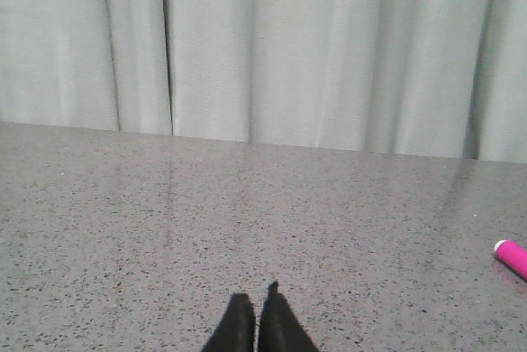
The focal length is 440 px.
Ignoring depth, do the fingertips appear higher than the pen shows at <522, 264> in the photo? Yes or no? no
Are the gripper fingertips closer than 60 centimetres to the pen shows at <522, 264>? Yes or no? yes
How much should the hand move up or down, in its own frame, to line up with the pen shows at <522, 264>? down 8.4 centimetres
